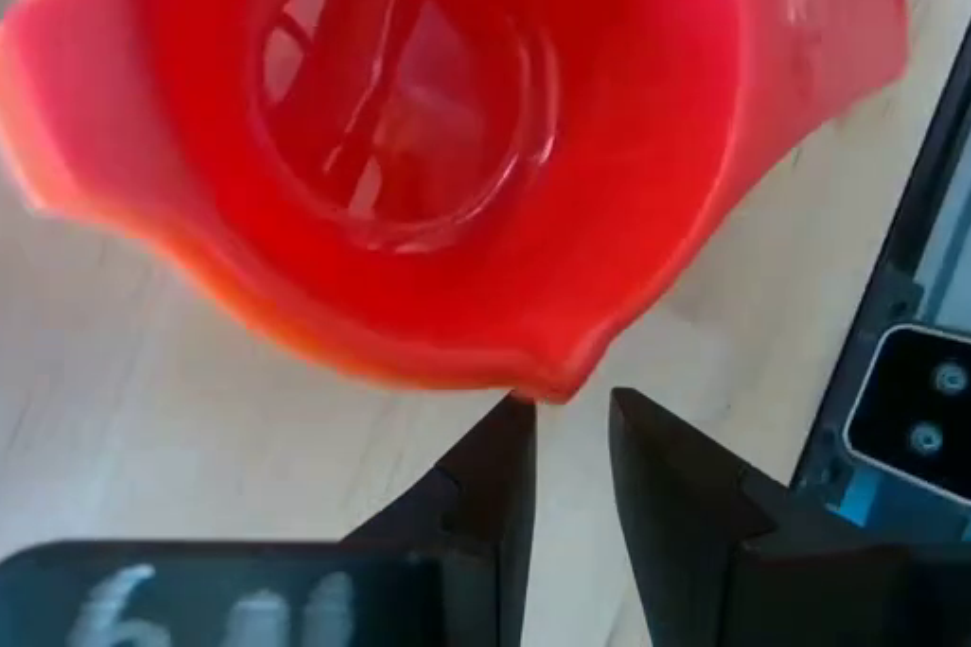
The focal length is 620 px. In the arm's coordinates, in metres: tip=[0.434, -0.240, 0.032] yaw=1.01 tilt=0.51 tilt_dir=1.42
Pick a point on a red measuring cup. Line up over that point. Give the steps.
Red measuring cup: at (432, 154)
Where the gripper would land: (493, 373)
Gap right in the picture ≈ -0.018 m
Gap up in the picture ≈ 0.048 m
Picture right, in the arm's axes = (cos(yaw), sin(yaw)) = (cos(1.01), sin(1.01)) = (0.532, 0.847)
Picture up, in the arm's axes = (-sin(yaw), cos(yaw)) = (-0.847, 0.532)
Move = gap right · picture right + gap up · picture up = -0.018 · (0.532, 0.847) + 0.048 · (-0.847, 0.532) = (-0.050, 0.010) m
New position = tip + move = (0.434, -0.240) + (-0.050, 0.010) = (0.384, -0.230) m
Distance to move = √((-0.050)² + 0.010²) = 0.051 m
Lined up to begin with (within 0.02 m)? 0.051 ≥ 0.02, so no
